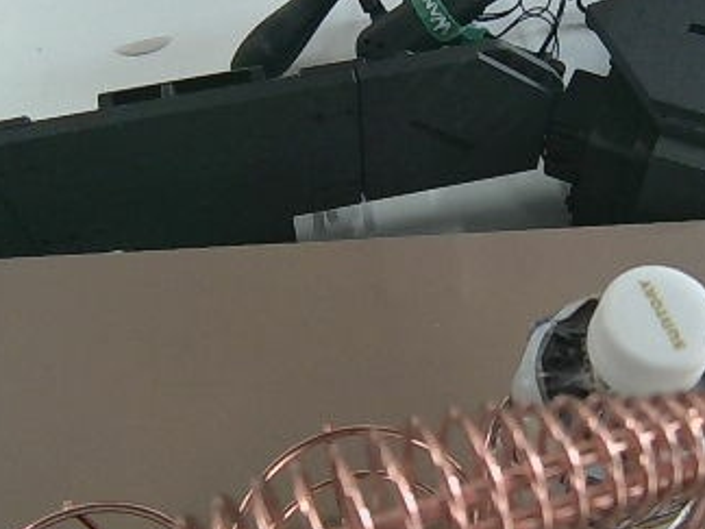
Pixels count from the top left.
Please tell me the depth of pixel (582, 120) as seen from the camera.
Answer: 55.5 cm
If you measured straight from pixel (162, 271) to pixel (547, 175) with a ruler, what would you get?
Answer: 23.5 cm
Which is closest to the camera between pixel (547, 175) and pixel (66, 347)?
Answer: pixel (66, 347)
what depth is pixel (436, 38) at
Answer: 58.5 cm
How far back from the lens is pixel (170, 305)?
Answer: 49.5 cm
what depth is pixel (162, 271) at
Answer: 50.4 cm
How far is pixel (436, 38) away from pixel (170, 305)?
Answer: 22.3 cm
